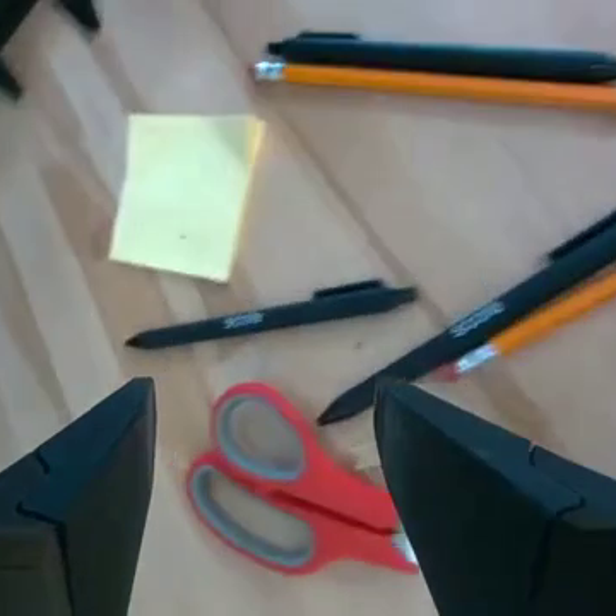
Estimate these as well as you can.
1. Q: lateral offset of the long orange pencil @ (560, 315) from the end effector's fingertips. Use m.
right by 0.102m
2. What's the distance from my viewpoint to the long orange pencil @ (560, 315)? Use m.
0.188m
